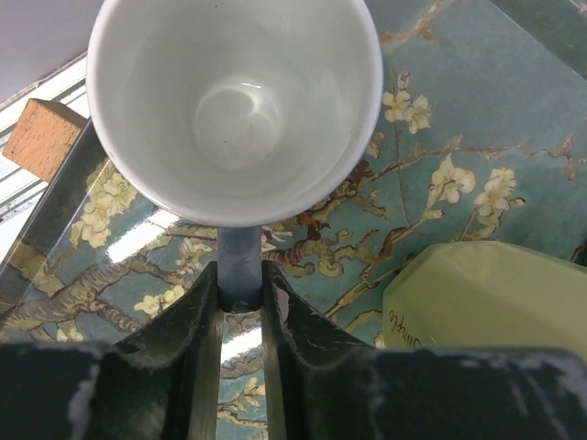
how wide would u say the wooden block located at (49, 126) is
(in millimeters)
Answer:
25 mm
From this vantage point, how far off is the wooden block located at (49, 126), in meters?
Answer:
0.173 m
